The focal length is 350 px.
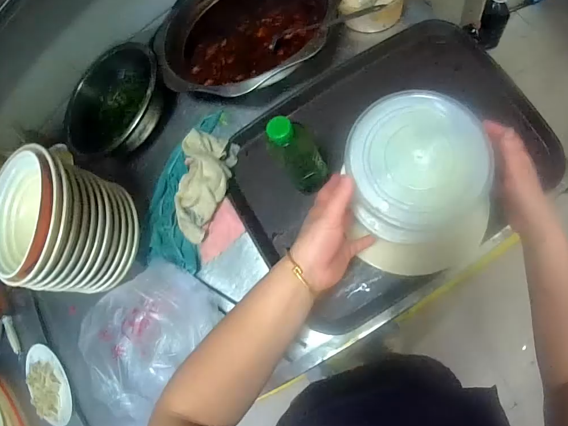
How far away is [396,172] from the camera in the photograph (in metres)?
0.382

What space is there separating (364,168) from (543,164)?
0.367 m

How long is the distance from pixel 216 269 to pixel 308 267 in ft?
0.967

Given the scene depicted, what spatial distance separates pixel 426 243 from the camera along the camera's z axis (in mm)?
497

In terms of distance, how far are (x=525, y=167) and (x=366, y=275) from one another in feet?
1.022

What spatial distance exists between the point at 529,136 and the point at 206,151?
0.579 m

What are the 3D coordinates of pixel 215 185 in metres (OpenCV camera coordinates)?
(-0.117, -0.047, 0.595)

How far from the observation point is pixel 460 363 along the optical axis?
1.128m

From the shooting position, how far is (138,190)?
2.298 ft

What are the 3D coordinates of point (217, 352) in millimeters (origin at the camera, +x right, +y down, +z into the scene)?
(-68, 136, 323)

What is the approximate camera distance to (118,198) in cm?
56.2

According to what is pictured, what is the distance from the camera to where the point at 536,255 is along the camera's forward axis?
31.1 centimetres

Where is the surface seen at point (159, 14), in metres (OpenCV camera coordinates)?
(-0.302, -0.462, 0.687)

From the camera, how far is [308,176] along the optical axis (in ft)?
1.714

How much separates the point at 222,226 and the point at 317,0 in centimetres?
49.9

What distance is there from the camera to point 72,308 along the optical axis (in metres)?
0.694

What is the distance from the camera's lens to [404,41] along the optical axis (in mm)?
587
